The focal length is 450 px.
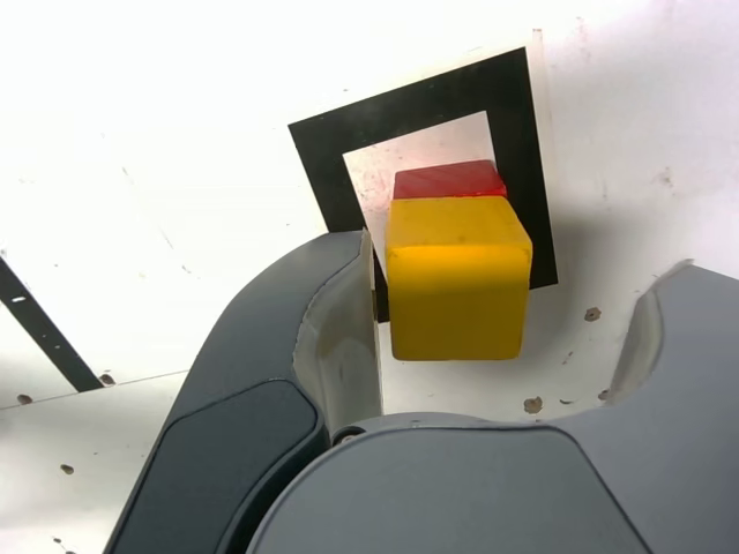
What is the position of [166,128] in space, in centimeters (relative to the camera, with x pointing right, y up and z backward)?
(-8.6, 6.4, -19.3)

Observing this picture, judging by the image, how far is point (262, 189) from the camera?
203 mm

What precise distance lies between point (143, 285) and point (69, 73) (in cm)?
10.2

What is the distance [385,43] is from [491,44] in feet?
0.13

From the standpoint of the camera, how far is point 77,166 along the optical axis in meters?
0.20

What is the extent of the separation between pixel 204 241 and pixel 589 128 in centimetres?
17.8

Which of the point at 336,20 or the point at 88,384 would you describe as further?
the point at 88,384

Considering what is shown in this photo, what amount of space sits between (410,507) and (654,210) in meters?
0.19

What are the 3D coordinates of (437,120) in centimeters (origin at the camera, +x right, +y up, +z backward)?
(2.9, 6.4, -18.3)

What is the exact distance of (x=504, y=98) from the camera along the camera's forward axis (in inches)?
6.99

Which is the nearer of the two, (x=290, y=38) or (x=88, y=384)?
(x=290, y=38)

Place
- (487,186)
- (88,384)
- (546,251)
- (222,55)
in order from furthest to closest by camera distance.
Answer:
(88,384) > (546,251) > (222,55) > (487,186)

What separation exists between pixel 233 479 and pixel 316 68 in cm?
16.0

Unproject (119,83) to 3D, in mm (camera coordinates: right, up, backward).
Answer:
(-102, 80, -185)

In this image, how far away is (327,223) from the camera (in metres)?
0.21

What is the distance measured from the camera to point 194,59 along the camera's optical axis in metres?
0.18

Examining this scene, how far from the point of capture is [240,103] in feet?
0.61

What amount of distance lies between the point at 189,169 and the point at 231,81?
0.04m

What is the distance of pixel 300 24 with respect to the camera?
0.17 meters

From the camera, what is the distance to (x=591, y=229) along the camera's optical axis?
0.659 feet

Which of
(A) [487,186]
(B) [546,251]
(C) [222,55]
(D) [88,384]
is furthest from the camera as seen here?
(D) [88,384]

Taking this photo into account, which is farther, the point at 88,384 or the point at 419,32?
the point at 88,384

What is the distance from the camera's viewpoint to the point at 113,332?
251mm
